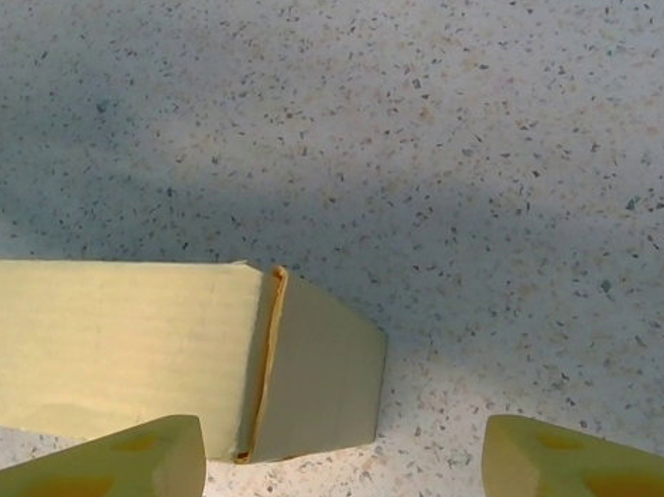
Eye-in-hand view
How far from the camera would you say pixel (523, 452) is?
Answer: About 0.076m
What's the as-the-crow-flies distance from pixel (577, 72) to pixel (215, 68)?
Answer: About 0.167m
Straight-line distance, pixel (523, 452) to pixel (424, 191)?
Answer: About 0.155m
